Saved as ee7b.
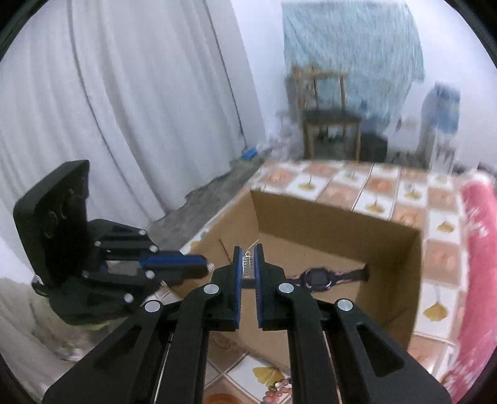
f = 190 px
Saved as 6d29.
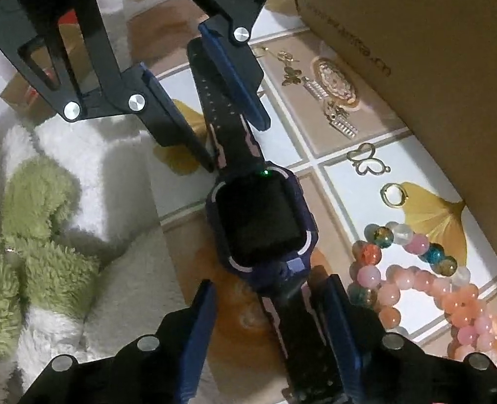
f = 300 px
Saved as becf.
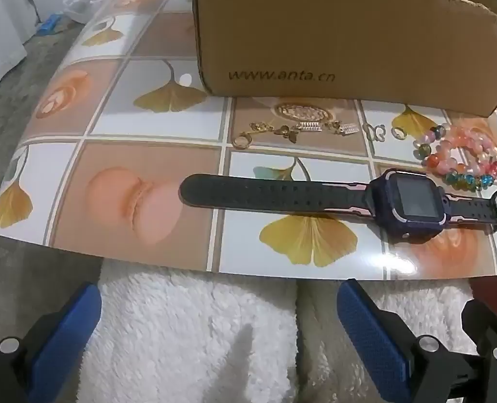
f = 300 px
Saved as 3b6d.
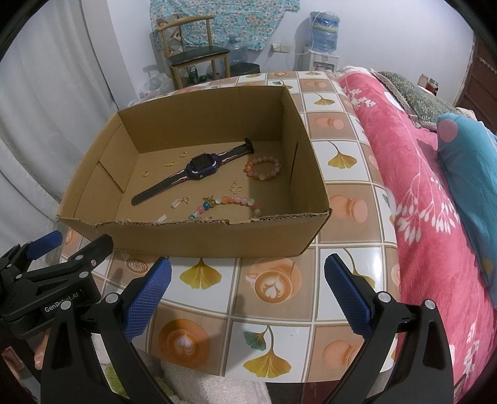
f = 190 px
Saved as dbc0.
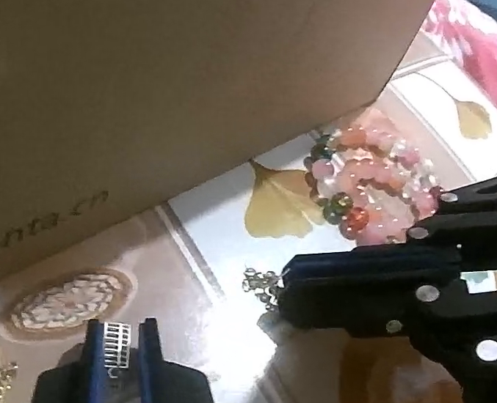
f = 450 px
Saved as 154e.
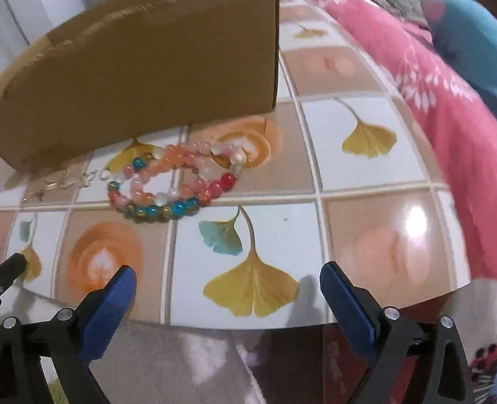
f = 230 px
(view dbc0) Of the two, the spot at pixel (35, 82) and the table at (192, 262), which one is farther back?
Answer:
The table at (192, 262) is more distant.
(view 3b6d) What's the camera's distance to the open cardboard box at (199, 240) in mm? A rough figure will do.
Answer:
Estimated at 168 millimeters.
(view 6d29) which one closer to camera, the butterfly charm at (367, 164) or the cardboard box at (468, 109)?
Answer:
The closer one is the cardboard box.
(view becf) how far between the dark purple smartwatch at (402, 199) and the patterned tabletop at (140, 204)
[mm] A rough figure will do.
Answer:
Around 148 millimeters.
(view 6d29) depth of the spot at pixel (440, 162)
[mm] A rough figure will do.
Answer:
Roughly 132 millimeters.
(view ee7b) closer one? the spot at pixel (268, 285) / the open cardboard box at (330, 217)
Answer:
Should be the spot at pixel (268, 285).
